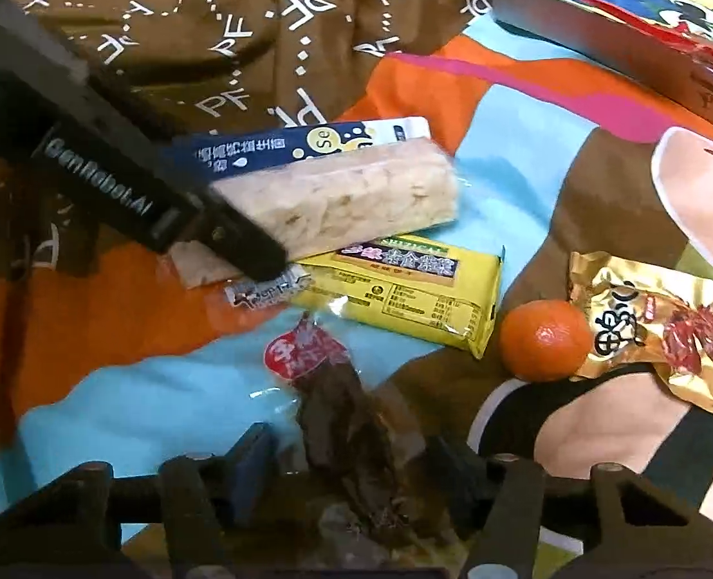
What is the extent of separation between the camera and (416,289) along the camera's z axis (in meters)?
0.191

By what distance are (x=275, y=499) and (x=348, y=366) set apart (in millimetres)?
47

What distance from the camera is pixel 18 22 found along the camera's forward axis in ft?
0.386

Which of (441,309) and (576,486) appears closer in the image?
(576,486)

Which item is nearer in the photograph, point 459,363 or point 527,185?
point 459,363

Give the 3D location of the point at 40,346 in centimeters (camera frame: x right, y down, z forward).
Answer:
(-12.2, 2.0, 15.6)

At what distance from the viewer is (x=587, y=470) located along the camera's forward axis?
140 millimetres

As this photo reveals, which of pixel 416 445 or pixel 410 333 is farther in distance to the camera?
pixel 410 333

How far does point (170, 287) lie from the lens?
0.636 ft

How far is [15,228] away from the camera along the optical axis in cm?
16.8

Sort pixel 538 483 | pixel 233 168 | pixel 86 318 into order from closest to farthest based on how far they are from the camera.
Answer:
1. pixel 538 483
2. pixel 86 318
3. pixel 233 168

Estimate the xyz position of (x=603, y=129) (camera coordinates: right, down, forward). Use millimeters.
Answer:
(116, -77, 197)

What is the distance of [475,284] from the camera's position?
191 millimetres

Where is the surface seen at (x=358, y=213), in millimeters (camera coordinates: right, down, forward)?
(1, -31, 197)

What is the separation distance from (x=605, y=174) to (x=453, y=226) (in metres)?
0.077

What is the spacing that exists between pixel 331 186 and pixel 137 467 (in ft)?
0.424

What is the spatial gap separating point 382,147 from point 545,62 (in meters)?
0.146

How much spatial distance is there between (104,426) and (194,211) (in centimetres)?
8.1

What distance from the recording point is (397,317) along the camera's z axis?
18.3 centimetres

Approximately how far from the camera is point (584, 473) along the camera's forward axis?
0.457 ft

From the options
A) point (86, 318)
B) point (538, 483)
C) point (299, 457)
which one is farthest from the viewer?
point (86, 318)

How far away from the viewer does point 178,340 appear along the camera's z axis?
17.9 centimetres

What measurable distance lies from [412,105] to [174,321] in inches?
6.78
